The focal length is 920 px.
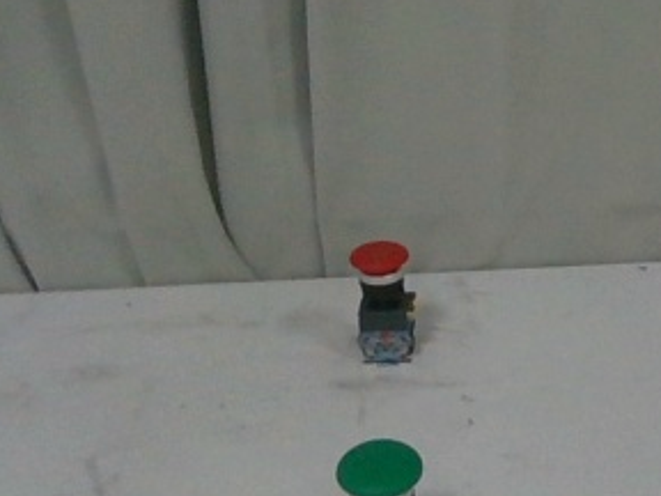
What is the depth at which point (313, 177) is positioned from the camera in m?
0.681

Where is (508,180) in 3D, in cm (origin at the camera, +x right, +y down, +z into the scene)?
(13.1, -5.0, 66.7)

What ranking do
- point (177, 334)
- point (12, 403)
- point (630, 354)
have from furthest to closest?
point (177, 334), point (12, 403), point (630, 354)

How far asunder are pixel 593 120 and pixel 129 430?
1.223 ft

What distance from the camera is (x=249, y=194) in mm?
691

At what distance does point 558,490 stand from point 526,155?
0.872 ft

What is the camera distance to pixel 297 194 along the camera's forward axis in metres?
0.690

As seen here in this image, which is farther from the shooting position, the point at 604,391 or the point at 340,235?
the point at 340,235

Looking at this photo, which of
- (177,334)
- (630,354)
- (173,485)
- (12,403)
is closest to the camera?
(173,485)

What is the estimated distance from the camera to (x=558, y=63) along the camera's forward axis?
61.7 cm

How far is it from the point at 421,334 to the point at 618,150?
0.638 ft

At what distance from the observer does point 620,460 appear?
496 millimetres

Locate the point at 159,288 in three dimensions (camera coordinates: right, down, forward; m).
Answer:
(-0.132, 0.033, 0.748)

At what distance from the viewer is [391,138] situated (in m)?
0.657

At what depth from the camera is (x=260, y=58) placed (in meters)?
0.633

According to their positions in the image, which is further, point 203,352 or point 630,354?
point 203,352

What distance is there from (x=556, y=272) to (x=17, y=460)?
40.0cm

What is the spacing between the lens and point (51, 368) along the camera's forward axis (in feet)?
2.153

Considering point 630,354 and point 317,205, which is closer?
point 630,354

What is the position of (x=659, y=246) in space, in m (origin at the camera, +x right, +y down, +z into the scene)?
(0.256, -0.002, 0.687)

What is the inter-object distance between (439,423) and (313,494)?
0.092 meters

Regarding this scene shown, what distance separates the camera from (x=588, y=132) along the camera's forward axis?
641mm

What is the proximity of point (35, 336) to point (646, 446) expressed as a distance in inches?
17.36
